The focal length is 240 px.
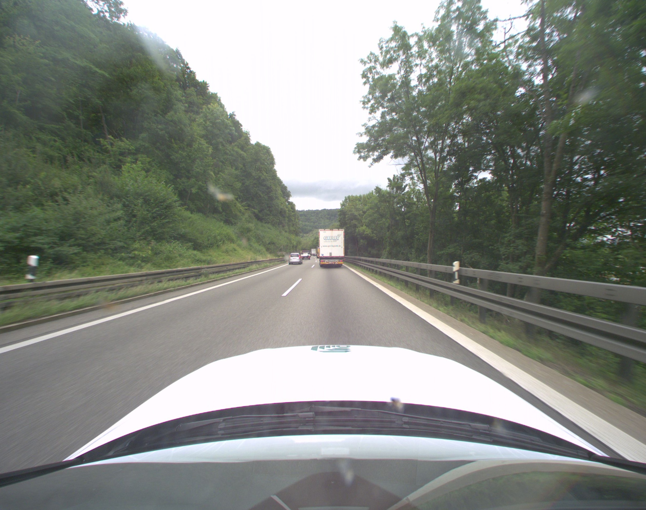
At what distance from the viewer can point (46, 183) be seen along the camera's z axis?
1212 cm

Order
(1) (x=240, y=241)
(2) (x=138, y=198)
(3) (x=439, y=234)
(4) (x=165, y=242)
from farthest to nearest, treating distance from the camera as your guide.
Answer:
(1) (x=240, y=241)
(3) (x=439, y=234)
(4) (x=165, y=242)
(2) (x=138, y=198)

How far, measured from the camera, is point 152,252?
1482 cm

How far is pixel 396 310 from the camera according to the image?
244 inches

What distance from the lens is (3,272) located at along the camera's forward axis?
27.3ft

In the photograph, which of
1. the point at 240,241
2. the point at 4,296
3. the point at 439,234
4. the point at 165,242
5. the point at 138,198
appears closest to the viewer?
the point at 4,296

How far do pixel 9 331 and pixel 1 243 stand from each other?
17.2 feet

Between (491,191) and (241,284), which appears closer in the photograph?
(241,284)

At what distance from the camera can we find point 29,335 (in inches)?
179

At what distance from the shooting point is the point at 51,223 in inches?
399

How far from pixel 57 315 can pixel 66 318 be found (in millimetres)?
268

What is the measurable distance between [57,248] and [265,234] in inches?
1253

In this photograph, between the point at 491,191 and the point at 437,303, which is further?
the point at 491,191

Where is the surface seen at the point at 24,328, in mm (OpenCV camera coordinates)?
(-6310, 1532, 5036)

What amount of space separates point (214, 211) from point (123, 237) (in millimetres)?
27996

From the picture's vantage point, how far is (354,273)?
59.6 ft

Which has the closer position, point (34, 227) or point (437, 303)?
point (437, 303)

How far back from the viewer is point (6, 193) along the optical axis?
10.4 m

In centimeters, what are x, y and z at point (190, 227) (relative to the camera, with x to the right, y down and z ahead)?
(-1144, -216, 2020)

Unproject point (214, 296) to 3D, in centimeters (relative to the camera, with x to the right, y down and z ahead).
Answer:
(-399, 149, 854)

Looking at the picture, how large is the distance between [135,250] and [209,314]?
1096 centimetres

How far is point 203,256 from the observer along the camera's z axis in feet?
60.8

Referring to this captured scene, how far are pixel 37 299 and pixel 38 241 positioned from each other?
531 cm
